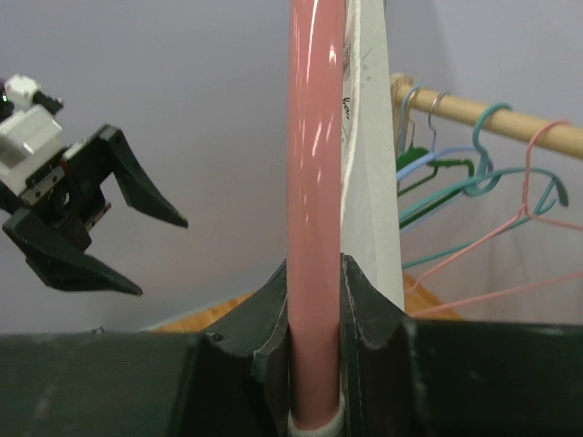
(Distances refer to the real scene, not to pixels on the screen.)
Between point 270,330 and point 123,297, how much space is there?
93.9 cm

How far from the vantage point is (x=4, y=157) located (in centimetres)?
30.9

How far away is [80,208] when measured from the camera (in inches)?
15.32

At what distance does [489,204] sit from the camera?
76.9cm

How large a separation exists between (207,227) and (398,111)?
563 millimetres

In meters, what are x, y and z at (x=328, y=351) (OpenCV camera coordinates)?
(0.009, 0.032, 0.094)

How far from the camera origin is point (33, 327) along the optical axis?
85.8 centimetres

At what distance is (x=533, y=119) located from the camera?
1.283 feet

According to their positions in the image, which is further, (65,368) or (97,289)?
(97,289)

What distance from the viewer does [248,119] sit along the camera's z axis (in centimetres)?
87.5

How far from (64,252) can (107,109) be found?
0.481m

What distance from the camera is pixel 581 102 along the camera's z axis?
0.571 metres

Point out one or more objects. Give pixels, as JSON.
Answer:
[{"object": "pink plastic hanger", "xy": [314, 183]}]

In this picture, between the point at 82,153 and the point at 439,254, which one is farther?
the point at 439,254

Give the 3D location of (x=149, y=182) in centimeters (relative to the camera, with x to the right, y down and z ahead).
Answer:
(-14.8, -3.7, 42.2)

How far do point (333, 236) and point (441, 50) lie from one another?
820mm

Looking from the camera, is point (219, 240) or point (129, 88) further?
point (219, 240)

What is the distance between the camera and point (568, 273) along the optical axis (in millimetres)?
657
